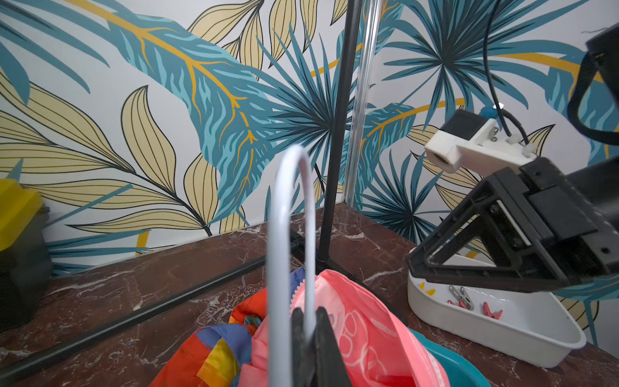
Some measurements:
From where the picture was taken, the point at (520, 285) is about 12.9 cm away.
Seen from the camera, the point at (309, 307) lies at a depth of 8.7 cm.
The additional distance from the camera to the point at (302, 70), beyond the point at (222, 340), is 43.5 cm.
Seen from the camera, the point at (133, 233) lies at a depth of 51.0 cm.
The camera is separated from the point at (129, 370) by 29.4 cm.
